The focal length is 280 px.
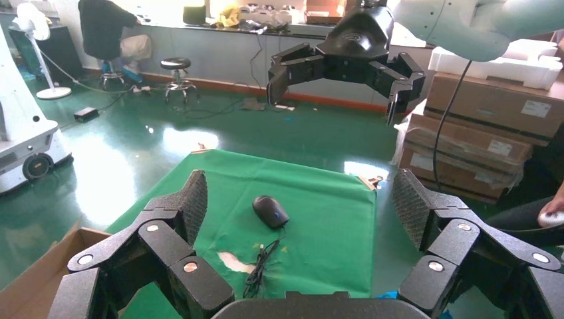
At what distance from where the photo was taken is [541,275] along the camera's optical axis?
0.084 m

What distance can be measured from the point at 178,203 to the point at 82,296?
4.9cm

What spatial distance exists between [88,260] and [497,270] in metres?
0.133

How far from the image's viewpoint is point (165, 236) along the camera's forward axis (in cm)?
10.0

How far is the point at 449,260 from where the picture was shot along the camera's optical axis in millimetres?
88

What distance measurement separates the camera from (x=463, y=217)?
0.369 ft

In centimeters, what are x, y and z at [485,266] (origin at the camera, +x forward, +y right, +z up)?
(9.9, 7.1, -3.6)

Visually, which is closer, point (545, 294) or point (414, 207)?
point (545, 294)

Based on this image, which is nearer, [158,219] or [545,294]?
[545,294]

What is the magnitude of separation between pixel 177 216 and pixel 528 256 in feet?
0.400

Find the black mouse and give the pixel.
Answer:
(271,211)

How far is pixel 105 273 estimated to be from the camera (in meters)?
0.090

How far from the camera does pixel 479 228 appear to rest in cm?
10.6

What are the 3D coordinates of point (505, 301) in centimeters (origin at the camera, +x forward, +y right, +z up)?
(9.8, 7.6, -4.8)

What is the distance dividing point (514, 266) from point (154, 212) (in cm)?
12.8

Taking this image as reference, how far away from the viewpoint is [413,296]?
7.6 cm

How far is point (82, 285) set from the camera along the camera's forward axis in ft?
0.267
